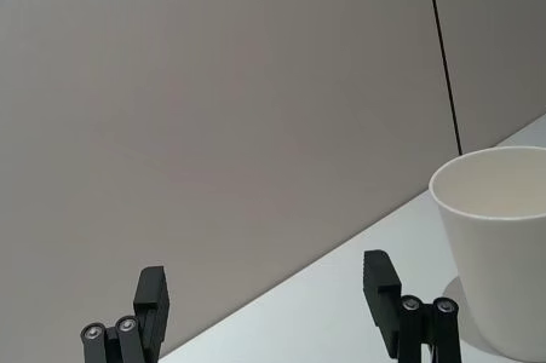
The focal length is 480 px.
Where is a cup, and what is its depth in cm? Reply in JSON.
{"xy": [515, 205], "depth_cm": 30.5}
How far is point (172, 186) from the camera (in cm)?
36.5
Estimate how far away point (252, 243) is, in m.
0.406
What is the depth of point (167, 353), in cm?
37.5
